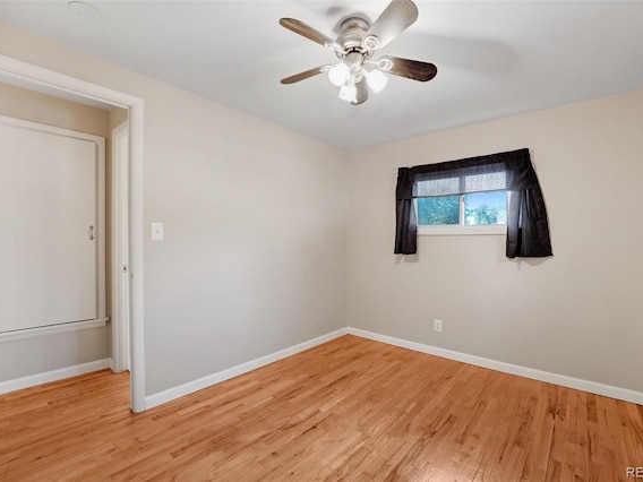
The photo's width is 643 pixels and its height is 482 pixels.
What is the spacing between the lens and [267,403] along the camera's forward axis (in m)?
2.33

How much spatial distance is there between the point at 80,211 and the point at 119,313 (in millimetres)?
982

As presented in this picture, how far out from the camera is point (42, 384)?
265 cm

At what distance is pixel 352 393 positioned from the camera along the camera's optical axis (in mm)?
2455

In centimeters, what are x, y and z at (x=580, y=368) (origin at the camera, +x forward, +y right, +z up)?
(241, 210, -103)

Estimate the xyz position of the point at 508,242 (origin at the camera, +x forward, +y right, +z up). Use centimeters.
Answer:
(269, 168, -1)

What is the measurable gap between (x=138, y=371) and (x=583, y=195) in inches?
143

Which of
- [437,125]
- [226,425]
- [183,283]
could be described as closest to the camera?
[226,425]

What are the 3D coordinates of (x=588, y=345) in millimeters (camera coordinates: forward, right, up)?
(2382, 2141, -839)

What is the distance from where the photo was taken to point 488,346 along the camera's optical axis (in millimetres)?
2875

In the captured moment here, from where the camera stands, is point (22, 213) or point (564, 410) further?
point (22, 213)

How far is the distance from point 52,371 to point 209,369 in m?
1.33

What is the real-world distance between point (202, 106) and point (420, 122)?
1.97m

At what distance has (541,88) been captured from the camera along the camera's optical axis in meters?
2.24

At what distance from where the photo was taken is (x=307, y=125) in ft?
10.3

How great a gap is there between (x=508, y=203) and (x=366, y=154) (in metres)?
1.76

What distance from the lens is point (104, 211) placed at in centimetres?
302

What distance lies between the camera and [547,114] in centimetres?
257

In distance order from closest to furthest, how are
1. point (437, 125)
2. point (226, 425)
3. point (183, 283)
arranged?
point (226, 425) → point (183, 283) → point (437, 125)

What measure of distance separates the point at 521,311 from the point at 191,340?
2.83 metres

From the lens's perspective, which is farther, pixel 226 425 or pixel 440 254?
pixel 440 254

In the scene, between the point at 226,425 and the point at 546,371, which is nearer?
the point at 226,425

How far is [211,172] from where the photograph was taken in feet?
8.68
